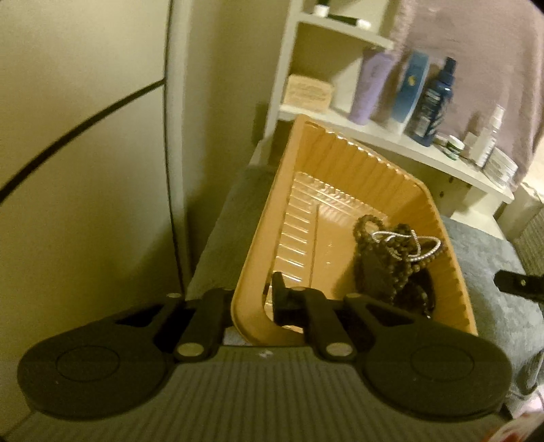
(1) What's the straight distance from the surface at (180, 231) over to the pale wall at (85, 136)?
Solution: 37.3cm
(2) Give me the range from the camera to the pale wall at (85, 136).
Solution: 20.5cm
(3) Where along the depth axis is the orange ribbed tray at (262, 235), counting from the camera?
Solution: 14.0cm
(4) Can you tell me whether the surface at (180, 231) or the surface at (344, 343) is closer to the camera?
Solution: the surface at (344, 343)
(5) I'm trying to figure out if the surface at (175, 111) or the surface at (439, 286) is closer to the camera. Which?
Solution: the surface at (439, 286)
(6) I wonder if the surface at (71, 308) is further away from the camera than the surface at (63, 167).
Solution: yes
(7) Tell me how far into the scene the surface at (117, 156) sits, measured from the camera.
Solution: 27.5cm
